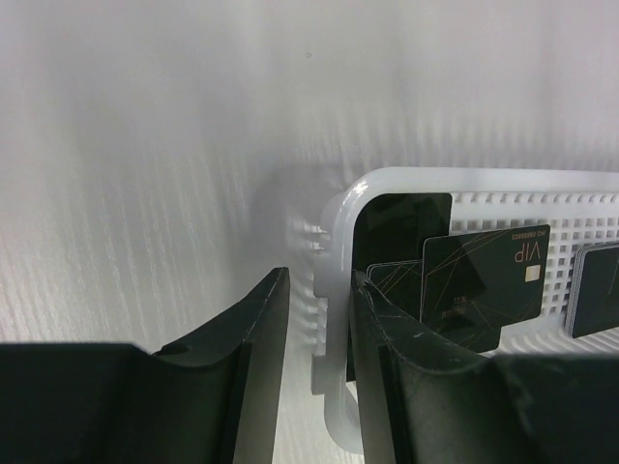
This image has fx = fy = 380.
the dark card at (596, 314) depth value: 22 cm.
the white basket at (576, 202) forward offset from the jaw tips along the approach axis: 6 cm.
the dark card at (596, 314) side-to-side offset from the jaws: 17 cm to the right.
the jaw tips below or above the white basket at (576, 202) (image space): Below.
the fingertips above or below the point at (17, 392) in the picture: Above.
